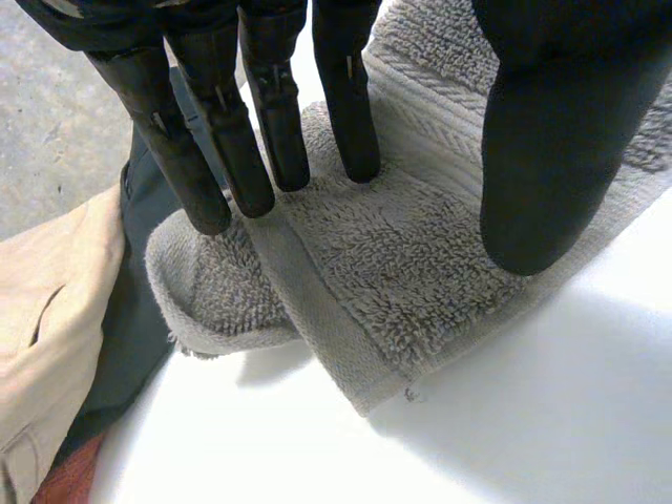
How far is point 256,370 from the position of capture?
18.4cm

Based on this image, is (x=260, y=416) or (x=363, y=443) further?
(x=260, y=416)

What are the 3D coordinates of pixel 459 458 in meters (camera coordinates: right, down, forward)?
(0.037, 0.061, 0.122)

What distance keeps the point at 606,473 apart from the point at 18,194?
62.3 cm

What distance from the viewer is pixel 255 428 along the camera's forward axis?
0.165m

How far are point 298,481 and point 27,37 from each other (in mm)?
599

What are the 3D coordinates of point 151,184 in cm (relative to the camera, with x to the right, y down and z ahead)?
(-11.6, -4.5, 25.7)

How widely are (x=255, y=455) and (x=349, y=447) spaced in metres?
0.041

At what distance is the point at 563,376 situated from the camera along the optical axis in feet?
0.395

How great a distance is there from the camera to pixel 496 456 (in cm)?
11.8

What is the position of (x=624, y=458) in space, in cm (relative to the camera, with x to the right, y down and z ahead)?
(7.4, 5.2, 10.5)

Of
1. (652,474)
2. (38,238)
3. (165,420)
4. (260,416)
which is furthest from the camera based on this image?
(38,238)

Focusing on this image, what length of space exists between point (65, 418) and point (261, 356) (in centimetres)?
9.3

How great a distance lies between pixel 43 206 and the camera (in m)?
0.518

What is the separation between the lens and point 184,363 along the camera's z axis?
0.223m

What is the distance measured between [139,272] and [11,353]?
0.073 metres

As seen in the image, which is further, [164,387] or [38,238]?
[38,238]

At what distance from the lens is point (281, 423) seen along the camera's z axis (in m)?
0.160

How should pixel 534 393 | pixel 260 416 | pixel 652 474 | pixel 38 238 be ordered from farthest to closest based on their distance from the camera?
pixel 38 238 → pixel 260 416 → pixel 534 393 → pixel 652 474

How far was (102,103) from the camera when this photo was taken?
539mm

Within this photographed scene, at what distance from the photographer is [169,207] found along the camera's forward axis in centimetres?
25.0

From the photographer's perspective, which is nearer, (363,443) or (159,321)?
(363,443)

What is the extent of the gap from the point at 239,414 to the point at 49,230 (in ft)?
0.741
